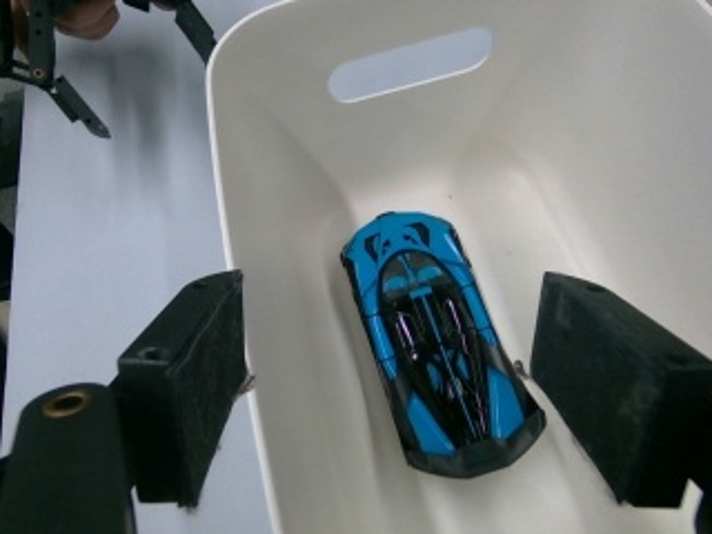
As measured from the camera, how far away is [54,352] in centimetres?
29.8

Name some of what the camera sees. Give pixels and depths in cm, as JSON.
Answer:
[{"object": "white plastic bin", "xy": [225, 167], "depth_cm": 17.0}, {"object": "blue toy car", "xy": [439, 343], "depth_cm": 24.6}]

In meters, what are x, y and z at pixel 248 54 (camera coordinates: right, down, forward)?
(-0.045, -0.089, 0.201)

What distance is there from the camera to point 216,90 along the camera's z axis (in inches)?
7.26

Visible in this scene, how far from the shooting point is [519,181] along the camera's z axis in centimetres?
32.3

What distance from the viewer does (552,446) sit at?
252 mm

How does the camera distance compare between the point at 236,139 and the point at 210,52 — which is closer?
the point at 236,139

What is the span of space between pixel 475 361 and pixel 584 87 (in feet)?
0.503

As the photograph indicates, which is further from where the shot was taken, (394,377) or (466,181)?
(466,181)

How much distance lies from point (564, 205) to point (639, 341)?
0.254m

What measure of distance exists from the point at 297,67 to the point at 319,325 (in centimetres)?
14.5

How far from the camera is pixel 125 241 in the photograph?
1.080 ft

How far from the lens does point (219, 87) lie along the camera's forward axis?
188mm

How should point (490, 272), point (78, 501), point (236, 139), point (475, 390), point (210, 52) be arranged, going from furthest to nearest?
point (210, 52) > point (490, 272) > point (475, 390) > point (236, 139) > point (78, 501)

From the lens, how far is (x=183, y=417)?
0.068 metres

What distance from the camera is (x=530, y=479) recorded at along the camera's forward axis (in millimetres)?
247

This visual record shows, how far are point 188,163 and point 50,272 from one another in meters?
0.121

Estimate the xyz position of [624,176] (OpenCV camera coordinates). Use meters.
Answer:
(0.139, -0.047, 0.253)
